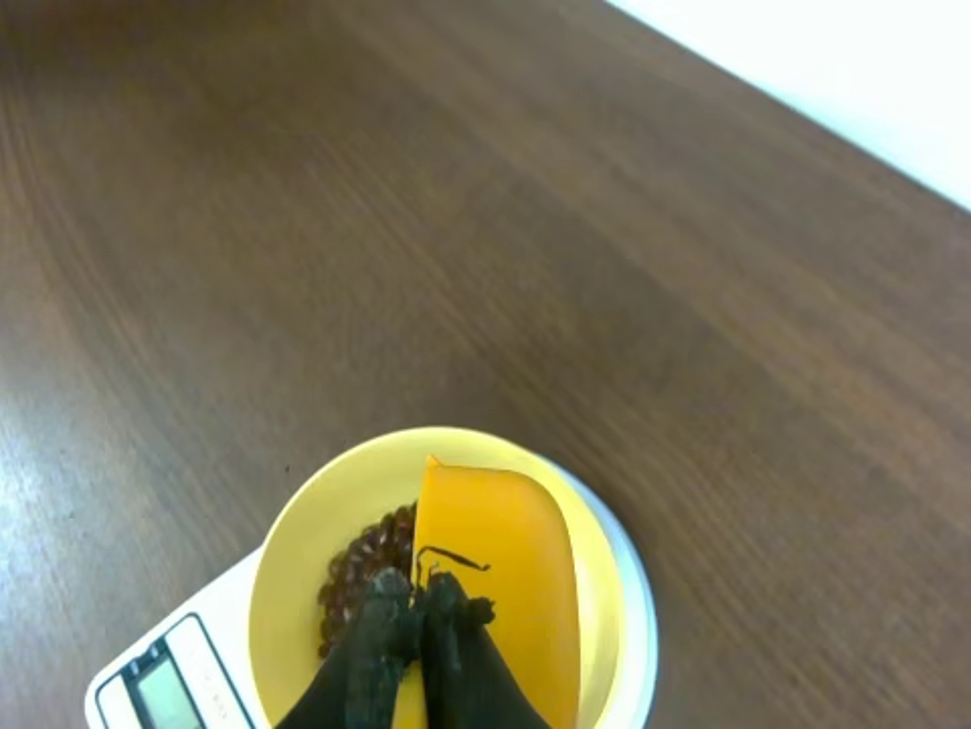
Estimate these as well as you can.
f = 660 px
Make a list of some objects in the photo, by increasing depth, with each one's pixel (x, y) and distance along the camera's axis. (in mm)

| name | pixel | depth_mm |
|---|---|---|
| yellow bowl | [359, 487] | 245 |
| white digital kitchen scale | [191, 671] | 268 |

